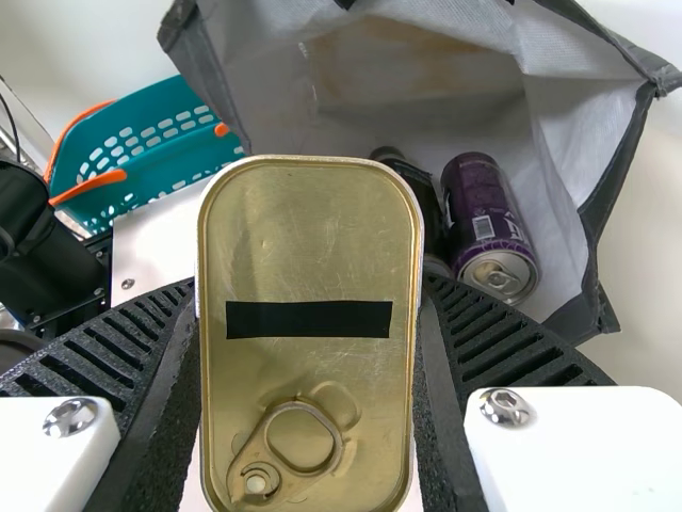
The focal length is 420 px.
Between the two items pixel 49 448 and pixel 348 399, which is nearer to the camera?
pixel 49 448

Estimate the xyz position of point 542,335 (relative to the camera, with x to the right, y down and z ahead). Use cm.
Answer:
(4.1, 1.6, 8.5)

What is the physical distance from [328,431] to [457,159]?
1.074 ft

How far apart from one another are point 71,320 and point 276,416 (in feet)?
1.482

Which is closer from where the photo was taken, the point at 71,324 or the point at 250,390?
the point at 250,390

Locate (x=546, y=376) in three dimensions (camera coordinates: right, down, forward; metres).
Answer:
(0.037, 0.022, 0.076)

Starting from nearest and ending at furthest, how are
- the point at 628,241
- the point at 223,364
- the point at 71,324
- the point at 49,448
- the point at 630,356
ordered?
the point at 49,448, the point at 223,364, the point at 630,356, the point at 628,241, the point at 71,324

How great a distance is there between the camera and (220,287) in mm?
101

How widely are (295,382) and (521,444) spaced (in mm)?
60

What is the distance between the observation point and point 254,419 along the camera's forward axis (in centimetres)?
10.4

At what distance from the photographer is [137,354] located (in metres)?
0.083

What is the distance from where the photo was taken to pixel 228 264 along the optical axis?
0.331 feet

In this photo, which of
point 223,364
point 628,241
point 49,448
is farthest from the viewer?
point 628,241

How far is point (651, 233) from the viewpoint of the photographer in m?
0.349

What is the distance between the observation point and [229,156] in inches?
22.34

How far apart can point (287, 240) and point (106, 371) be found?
0.047 meters

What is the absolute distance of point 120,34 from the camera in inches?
26.36

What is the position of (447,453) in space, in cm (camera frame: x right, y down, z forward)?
(1.6, 3.0, 6.2)

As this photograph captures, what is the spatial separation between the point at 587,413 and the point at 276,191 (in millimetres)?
76

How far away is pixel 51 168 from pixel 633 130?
2.373 feet

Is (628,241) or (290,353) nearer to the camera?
(290,353)

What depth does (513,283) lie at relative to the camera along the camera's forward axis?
0.285 meters

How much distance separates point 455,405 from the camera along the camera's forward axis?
0.070m
